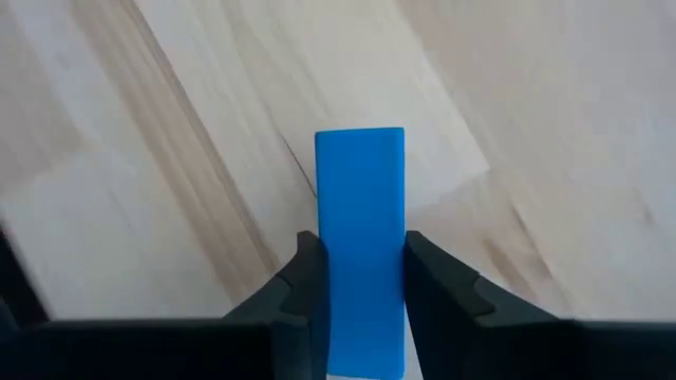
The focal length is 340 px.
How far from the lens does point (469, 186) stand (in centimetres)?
13.4

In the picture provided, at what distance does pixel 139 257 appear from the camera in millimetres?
137

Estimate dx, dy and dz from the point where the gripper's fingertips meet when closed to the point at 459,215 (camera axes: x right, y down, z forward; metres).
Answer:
(0.037, -0.008, 0.025)

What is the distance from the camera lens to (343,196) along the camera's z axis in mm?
89

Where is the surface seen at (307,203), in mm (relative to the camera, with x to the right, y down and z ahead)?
(-12, 5, 136)

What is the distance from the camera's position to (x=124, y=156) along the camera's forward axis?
0.137 metres

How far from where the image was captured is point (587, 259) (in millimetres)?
133

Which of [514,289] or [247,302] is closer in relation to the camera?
[247,302]

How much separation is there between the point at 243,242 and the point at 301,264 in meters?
0.066

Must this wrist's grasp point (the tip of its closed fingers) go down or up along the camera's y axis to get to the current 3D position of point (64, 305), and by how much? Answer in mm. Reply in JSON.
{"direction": "down", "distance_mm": 29}

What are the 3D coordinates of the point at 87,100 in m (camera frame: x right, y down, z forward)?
(-0.101, -0.036, 0.138)

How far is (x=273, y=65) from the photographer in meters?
0.136

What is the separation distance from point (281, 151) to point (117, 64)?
75 millimetres

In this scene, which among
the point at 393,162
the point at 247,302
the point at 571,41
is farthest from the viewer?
the point at 571,41

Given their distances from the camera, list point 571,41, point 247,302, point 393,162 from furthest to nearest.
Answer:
point 571,41 → point 393,162 → point 247,302

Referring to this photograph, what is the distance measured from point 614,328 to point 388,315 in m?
0.062

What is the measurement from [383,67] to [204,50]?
0.072 metres

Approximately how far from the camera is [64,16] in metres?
0.138

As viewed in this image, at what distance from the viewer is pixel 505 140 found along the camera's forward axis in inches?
5.27

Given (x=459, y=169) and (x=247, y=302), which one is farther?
(x=459, y=169)

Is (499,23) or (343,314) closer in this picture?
(343,314)

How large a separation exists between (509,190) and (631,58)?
0.070 m

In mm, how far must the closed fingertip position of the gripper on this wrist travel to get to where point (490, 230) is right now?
55

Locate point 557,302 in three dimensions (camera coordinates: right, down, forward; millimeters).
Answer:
(86, 44, 134)

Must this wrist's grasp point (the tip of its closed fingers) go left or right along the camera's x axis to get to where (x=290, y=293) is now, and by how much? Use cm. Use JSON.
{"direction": "left", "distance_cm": 1.9}

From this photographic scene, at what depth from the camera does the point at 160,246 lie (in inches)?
5.40

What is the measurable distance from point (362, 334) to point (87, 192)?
12.3 centimetres
